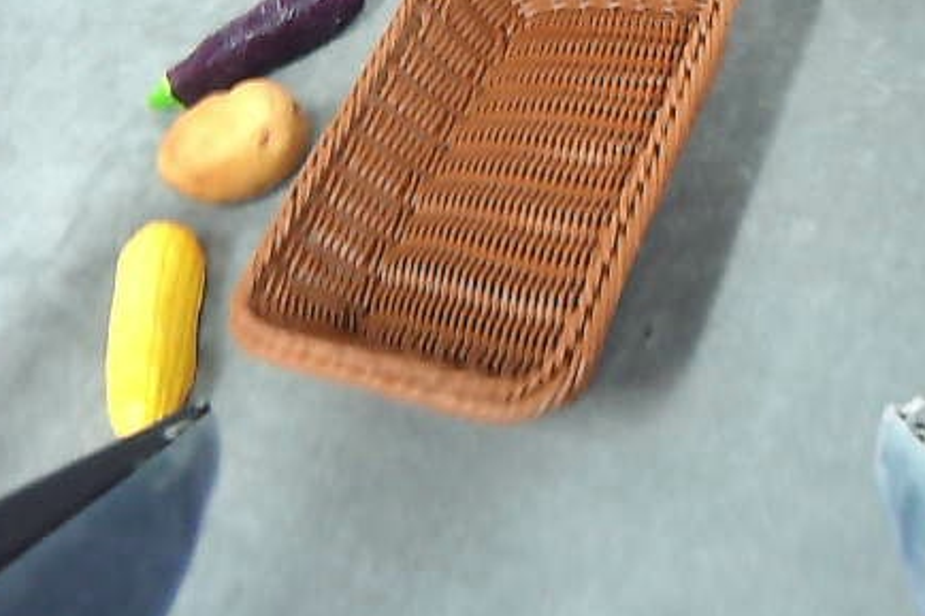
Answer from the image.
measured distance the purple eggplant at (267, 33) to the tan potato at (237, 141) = 10.9 centimetres.
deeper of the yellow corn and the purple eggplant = The purple eggplant.
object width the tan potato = 8.9 centimetres.
